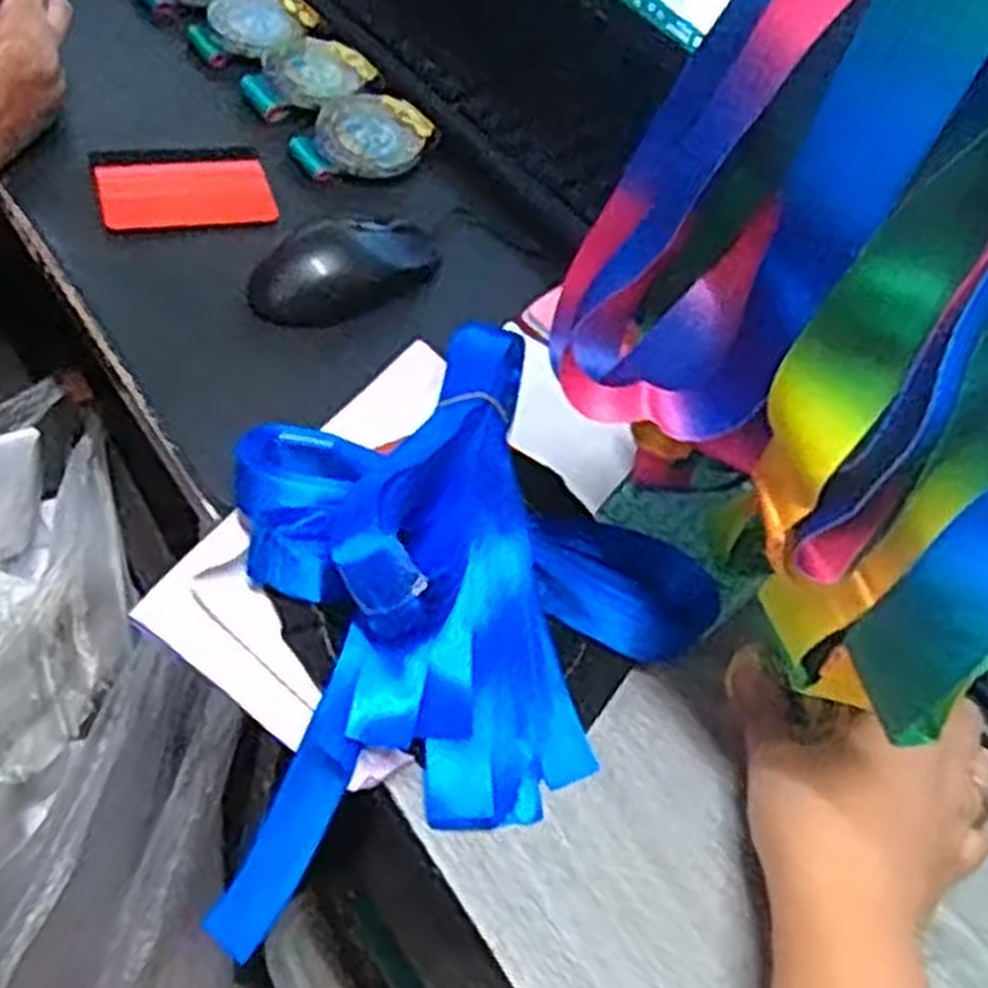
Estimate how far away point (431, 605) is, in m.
0.392
